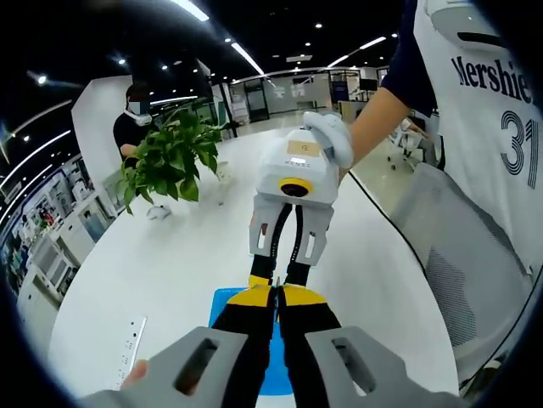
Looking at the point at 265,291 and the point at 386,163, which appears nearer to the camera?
the point at 265,291

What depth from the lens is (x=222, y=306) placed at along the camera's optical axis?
0.250 meters

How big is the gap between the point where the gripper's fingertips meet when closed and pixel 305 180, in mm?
80

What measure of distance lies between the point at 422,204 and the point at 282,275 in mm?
341

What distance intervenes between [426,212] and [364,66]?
6832mm

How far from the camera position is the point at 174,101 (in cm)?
424.8

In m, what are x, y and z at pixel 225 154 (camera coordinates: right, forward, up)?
(-0.340, 1.160, 0.348)

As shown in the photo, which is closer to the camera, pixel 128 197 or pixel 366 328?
pixel 366 328

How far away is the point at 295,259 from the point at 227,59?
216.81 inches

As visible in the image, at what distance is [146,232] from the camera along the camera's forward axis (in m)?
0.532

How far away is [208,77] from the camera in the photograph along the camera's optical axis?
1.315 m

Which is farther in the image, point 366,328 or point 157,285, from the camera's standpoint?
point 157,285

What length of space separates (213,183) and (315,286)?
25.13 inches

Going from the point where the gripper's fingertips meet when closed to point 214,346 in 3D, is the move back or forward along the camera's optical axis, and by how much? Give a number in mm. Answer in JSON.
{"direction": "back", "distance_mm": 67}

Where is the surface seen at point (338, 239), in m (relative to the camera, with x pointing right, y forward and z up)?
(0.138, 0.371, -0.075)

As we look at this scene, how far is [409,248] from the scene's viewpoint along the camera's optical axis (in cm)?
29.5

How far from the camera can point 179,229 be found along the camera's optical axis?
1.671 feet

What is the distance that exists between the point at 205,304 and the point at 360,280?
291 millimetres

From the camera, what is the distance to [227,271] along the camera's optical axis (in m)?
0.352

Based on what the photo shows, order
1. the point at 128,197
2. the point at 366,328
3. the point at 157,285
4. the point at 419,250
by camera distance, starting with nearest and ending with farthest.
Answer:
the point at 366,328, the point at 419,250, the point at 157,285, the point at 128,197

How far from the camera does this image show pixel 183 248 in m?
0.432

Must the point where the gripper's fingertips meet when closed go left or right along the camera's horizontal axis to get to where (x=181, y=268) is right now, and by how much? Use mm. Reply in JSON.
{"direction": "left", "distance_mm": 229}

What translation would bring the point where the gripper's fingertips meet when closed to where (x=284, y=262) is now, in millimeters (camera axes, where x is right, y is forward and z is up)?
(16, 234, -57)

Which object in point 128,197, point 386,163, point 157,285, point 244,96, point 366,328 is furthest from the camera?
point 244,96

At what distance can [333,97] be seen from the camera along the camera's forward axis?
5189 mm

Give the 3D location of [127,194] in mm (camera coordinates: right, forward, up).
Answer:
(-422, 385, 31)

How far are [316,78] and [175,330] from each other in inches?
271.71
